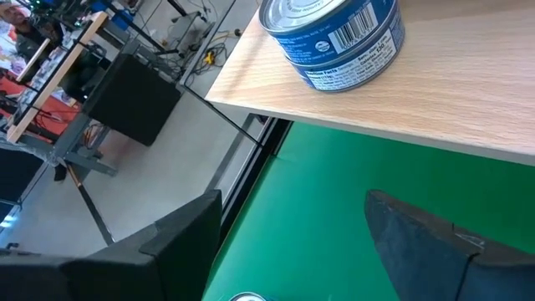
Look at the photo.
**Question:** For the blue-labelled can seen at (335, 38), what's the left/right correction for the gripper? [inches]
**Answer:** 1.1 to the right

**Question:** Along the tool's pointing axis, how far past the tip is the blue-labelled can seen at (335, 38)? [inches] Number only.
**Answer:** 3.1

